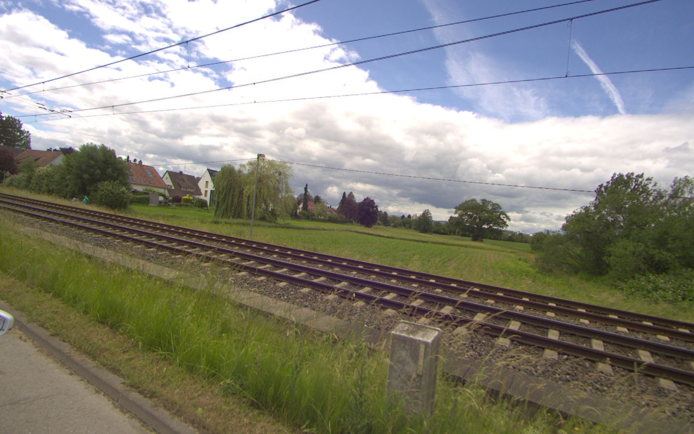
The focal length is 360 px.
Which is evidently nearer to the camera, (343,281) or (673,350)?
(673,350)

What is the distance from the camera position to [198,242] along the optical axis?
44.5 ft

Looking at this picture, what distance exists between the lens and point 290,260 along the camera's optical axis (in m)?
11.6

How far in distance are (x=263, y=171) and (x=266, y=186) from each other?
3.73 metres

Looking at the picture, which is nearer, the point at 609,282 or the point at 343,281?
the point at 343,281

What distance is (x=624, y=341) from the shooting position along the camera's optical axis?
6202mm

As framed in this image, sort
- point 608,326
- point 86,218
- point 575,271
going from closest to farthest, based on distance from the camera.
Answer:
point 608,326
point 86,218
point 575,271

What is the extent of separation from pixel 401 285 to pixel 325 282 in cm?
204

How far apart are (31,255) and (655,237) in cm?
3236

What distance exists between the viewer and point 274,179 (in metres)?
65.6

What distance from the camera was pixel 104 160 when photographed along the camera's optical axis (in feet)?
137

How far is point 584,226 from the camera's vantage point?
31.5 metres

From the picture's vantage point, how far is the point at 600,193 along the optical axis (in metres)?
32.8

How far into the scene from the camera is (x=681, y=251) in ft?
73.5

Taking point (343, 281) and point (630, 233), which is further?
point (630, 233)

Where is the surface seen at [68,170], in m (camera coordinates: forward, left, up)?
(43.25, 33.98, 6.54)

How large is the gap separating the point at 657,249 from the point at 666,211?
3.30 metres

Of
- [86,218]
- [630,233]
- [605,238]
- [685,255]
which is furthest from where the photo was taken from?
[605,238]

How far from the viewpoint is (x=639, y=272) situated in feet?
86.8

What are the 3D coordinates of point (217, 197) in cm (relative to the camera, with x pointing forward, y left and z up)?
(6823, 2513, 538)

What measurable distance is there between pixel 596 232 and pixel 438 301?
106 ft

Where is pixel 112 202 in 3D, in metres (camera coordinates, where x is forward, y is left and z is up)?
(40.77, 27.00, 2.70)

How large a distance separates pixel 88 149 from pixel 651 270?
56.3 meters
